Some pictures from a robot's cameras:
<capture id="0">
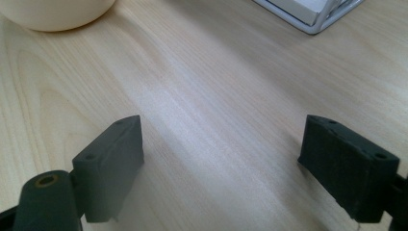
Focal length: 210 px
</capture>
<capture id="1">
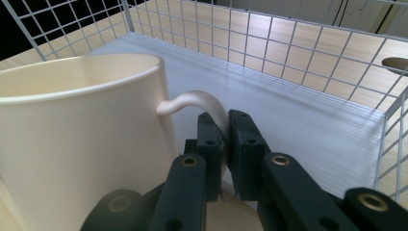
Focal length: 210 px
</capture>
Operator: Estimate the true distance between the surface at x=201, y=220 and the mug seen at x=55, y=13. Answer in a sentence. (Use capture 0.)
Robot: In the real scene, the surface at x=201, y=220 and the mug seen at x=55, y=13 are separated by 0.161 m, point to point.
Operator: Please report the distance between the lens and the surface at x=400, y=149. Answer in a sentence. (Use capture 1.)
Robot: The distance from the camera to the surface at x=400, y=149 is 0.149 m.
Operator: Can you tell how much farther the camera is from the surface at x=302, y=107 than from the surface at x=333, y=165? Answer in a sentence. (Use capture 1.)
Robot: Seen from the camera, the surface at x=302, y=107 lies further off than the surface at x=333, y=165 by about 0.049 m.
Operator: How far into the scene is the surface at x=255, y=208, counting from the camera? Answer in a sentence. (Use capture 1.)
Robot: The distance between the camera and the surface at x=255, y=208 comes out to 0.162 m.
